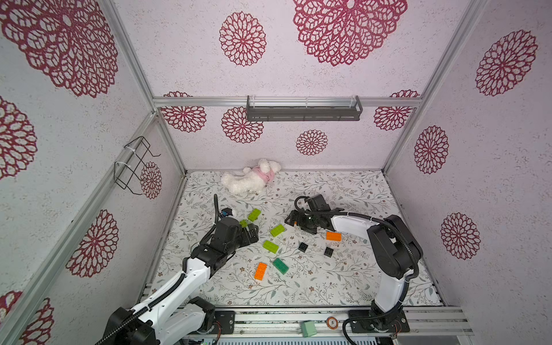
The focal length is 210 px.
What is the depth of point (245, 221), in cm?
101.8
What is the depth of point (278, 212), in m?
1.06
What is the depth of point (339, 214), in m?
0.70
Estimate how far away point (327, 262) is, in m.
0.90
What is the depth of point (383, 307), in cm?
64.3
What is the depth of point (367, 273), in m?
0.87
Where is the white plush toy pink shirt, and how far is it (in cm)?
(254, 180), 107.1 cm
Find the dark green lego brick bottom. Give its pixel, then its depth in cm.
(277, 263), 87.9 cm
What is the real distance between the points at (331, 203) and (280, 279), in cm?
46.1
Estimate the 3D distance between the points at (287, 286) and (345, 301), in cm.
22.2
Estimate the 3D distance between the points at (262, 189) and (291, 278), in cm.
46.9
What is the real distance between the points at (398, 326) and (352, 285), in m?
0.19
